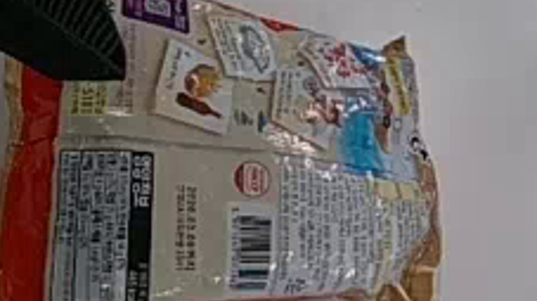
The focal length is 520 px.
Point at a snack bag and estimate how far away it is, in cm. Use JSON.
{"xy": [218, 181], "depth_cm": 20.7}
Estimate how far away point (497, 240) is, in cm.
37.5
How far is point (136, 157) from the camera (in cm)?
19.6
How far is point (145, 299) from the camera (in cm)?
19.0
